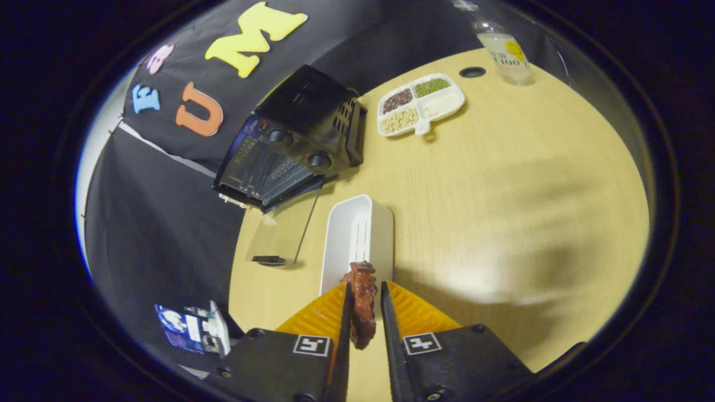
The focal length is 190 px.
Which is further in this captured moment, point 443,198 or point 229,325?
point 229,325

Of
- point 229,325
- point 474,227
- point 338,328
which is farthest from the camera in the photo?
point 229,325

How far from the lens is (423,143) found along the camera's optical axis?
0.26 metres

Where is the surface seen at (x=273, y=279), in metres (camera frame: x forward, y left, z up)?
(0.380, 0.196, -0.202)

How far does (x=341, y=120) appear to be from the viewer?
1.085ft

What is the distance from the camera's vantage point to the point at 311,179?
0.37m

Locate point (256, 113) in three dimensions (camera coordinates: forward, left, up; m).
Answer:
(0.205, 0.134, 0.134)

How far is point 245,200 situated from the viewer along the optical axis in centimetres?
46.3

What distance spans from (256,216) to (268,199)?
25.5 cm

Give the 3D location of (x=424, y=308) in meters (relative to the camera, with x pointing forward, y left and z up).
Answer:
(0.093, -0.039, -0.073)

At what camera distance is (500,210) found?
151 mm

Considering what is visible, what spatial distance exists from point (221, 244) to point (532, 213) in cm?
110.7

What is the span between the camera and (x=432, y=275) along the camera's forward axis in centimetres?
16.8

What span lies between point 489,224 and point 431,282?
0.09 metres

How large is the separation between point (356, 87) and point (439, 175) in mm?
497

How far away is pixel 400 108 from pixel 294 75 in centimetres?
22.0

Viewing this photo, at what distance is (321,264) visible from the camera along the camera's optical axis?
0.29 metres

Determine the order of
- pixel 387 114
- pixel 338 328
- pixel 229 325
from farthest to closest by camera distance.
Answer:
1. pixel 229 325
2. pixel 387 114
3. pixel 338 328

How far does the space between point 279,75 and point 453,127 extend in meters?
0.59

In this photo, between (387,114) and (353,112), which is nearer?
(387,114)

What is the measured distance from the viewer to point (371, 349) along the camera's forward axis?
0.16 m

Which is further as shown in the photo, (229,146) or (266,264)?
(229,146)

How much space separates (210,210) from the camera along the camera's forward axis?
80.1 cm
